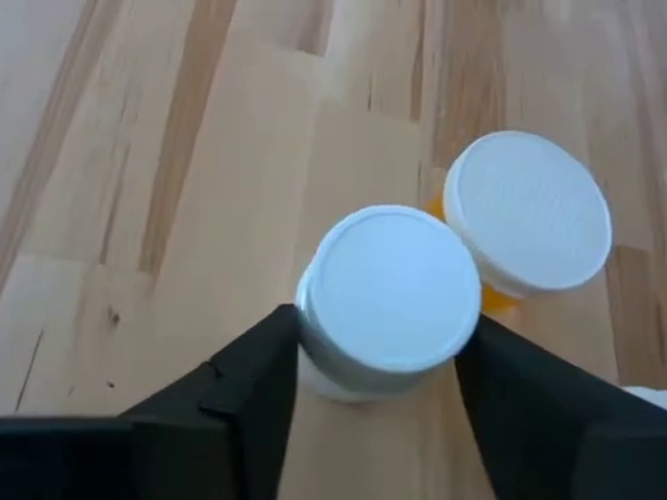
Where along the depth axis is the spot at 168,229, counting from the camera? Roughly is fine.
158 millimetres.
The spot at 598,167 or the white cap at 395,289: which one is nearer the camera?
The white cap at 395,289.
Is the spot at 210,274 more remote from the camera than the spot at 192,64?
No.
